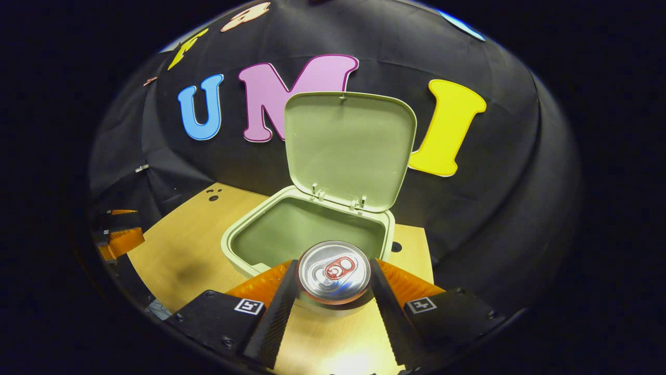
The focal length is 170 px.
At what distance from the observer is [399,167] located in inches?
8.00

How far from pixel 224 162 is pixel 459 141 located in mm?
837

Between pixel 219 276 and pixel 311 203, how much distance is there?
389mm

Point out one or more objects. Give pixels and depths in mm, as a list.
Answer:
- upright lid [349,148]: 220 mm
- open bin [306,229]: 373 mm
- pop can [334,271]: 118 mm

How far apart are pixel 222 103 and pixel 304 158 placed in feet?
1.490

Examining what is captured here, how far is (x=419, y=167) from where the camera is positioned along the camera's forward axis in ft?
1.309

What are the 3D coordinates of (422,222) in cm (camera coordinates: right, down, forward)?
(33.0, 11.8, 54.8)

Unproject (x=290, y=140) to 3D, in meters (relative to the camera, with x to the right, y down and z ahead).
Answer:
(-0.069, -0.097, 0.253)

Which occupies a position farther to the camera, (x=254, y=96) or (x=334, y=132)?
(x=254, y=96)

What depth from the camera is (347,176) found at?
9.86 inches

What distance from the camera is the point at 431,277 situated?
38.9 cm

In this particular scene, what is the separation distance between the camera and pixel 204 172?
2.344ft

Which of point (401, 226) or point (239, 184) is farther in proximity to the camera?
point (239, 184)

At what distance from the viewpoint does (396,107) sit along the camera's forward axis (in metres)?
0.157

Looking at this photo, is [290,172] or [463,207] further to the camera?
[463,207]

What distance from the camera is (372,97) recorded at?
16.1 cm

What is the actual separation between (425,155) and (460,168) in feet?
0.391

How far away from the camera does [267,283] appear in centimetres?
9.8
